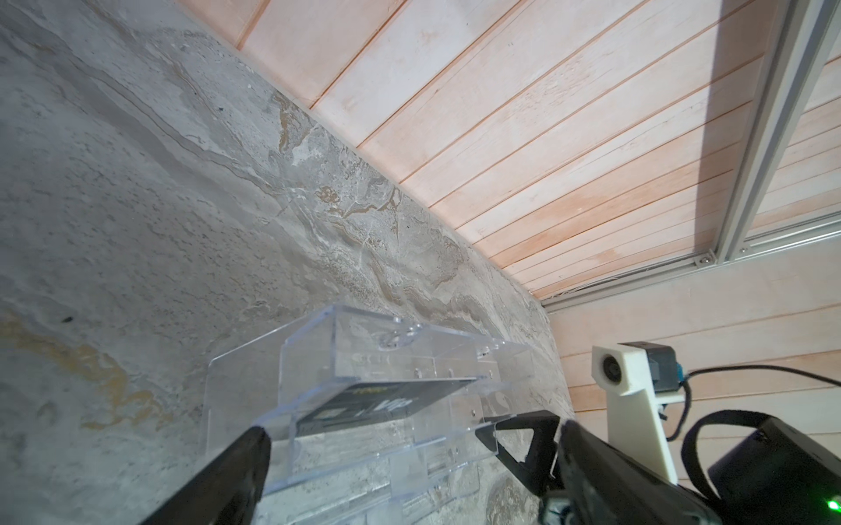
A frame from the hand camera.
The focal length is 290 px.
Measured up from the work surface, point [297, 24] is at 3 centimeters.
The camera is 17 centimeters above the work surface.
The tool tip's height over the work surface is 11 centimeters.
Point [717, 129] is 34 centimeters above the work surface.
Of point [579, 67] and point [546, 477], point [546, 477] is lower.
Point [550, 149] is 16 centimeters above the work surface.
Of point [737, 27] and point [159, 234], point [737, 27] is higher.
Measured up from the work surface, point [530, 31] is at 18 centimeters.
